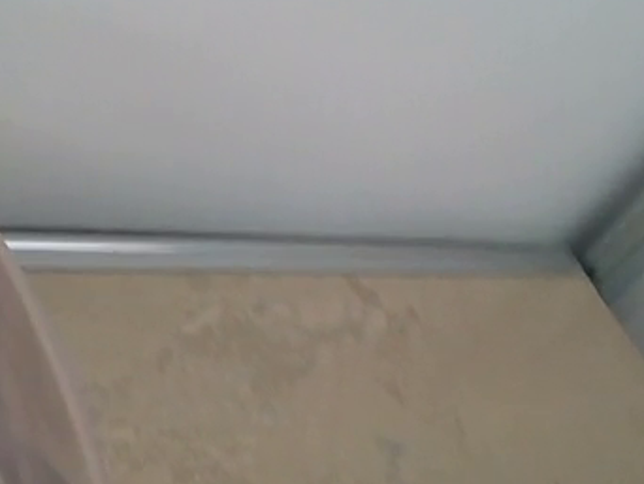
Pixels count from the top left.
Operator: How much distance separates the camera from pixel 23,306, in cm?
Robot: 22.4 cm
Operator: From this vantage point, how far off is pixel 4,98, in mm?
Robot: 587 mm
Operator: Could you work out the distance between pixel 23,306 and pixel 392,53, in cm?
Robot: 52.5 cm
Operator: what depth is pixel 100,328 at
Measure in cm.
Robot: 59.3 cm
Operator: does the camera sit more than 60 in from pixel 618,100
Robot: no
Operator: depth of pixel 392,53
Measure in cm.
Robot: 68.7 cm
